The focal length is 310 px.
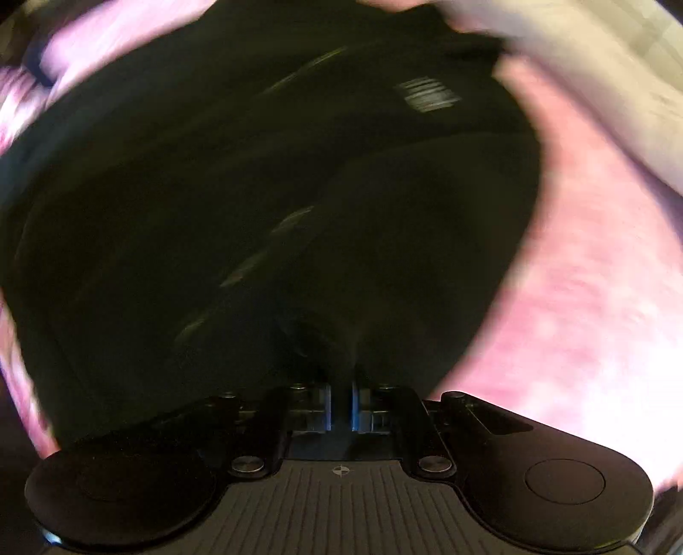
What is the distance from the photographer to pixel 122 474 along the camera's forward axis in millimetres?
44

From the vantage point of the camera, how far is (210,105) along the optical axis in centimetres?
19.6

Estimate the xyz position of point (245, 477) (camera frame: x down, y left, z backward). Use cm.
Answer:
(3.8, 1.8, -5.2)

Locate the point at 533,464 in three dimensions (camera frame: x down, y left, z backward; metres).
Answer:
(0.037, -0.041, -0.049)

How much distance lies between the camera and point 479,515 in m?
0.04

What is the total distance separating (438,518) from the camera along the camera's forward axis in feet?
0.13

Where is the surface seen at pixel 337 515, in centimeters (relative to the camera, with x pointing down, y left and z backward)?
(3.8, 0.0, -4.2)

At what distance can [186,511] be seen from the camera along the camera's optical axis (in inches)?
1.51

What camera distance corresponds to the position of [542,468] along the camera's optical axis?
4.7 cm

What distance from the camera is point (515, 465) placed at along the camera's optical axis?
5.0 cm

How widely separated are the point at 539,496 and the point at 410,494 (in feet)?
0.08

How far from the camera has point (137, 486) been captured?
0.137 feet

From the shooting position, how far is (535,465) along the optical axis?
0.157 feet
